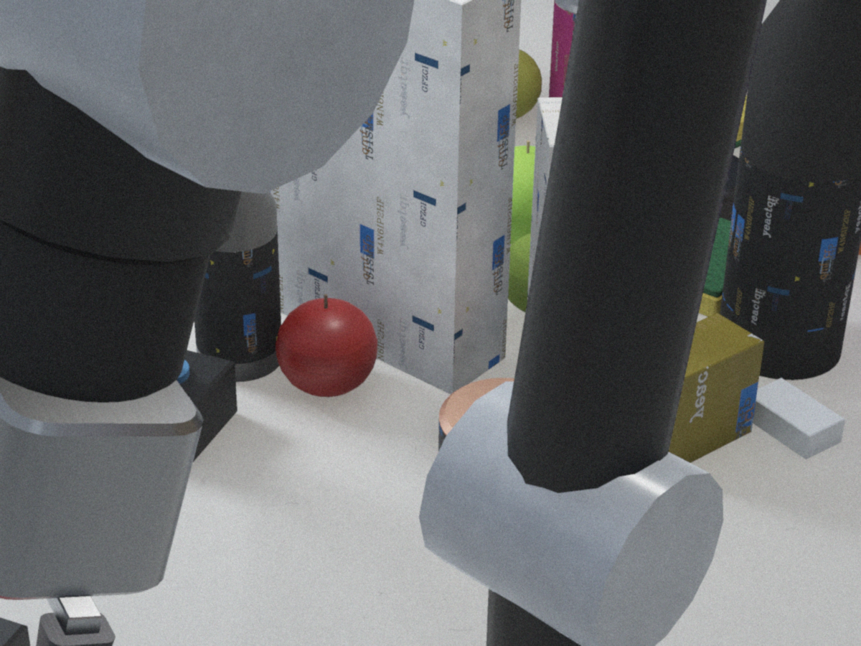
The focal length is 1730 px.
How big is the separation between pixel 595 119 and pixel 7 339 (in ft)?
0.958

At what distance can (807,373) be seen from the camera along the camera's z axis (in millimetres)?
1201

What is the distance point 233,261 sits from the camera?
1139 millimetres

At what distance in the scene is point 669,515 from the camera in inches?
29.25

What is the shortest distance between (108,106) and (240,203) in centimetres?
71.2

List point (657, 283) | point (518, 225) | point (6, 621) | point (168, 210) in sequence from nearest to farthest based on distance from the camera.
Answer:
point (168, 210) < point (657, 283) < point (6, 621) < point (518, 225)

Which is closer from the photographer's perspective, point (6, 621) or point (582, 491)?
point (582, 491)

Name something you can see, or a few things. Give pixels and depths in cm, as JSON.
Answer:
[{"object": "block", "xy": [796, 419], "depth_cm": 112.9}]

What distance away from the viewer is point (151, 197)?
44.4cm

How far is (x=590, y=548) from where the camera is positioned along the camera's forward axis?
72.8 centimetres

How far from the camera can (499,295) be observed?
118.1 cm

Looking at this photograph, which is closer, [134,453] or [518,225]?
[134,453]

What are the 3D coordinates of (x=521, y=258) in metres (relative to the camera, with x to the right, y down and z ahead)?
(0.065, -0.046, 1.237)

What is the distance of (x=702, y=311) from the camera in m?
1.268

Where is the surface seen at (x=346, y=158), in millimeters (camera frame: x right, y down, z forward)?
(-56, -109, 1149)

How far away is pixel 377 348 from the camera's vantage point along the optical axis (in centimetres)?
121.0

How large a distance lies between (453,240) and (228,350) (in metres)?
0.179

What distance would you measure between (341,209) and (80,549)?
712 millimetres
